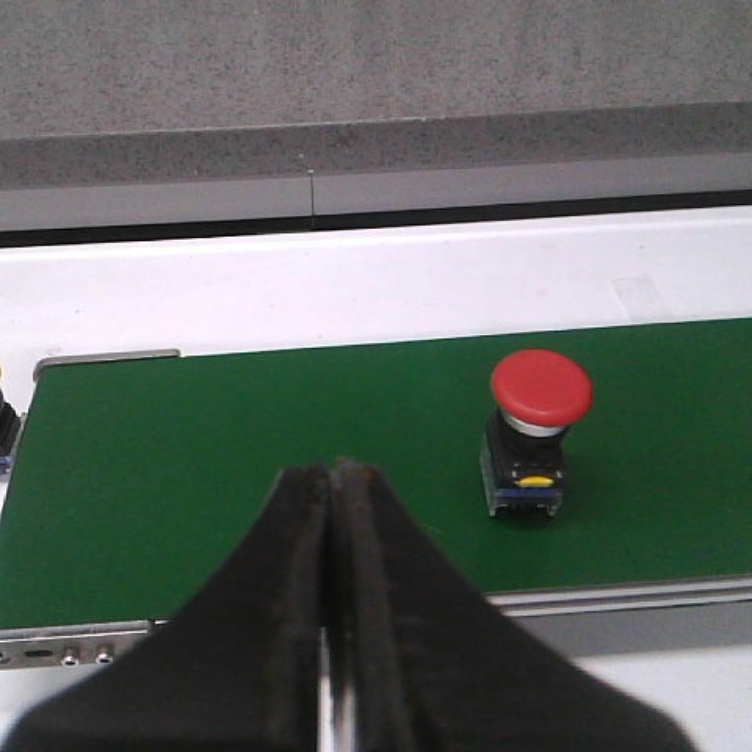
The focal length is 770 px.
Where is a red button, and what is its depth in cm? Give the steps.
Location: (539, 384)
Edges: (492, 387), (591, 387)
Apparent span = 591 − 492 = 99 px
Real span ≈ 3.9 cm
Depth = focal length × real span ÷ apparent span = 770 × 3.9 ÷ 99 = 30.3 cm
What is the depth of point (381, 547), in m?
0.089
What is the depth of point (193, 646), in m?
0.069
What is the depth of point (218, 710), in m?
0.059
